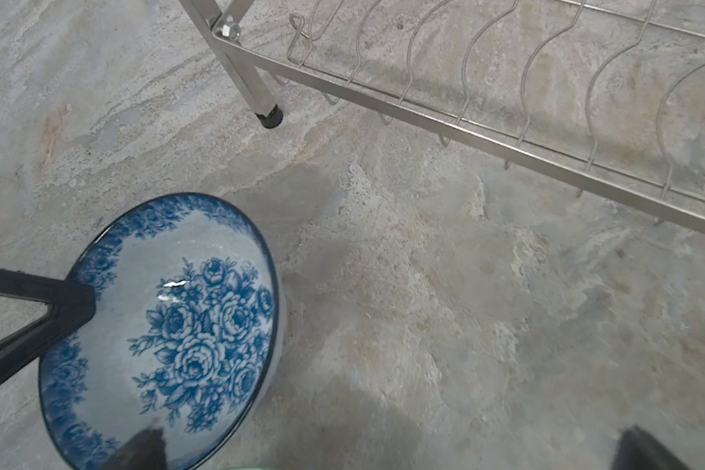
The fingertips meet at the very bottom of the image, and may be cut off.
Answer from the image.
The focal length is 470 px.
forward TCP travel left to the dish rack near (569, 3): 28.2 centimeters
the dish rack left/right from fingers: 11.6 centimeters to the right
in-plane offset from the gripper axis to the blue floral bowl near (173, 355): 11.3 centimeters to the left, 8.5 centimeters down
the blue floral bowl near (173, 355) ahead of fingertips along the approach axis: 11.1 centimeters
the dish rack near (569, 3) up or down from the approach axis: Up
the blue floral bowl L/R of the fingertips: Left
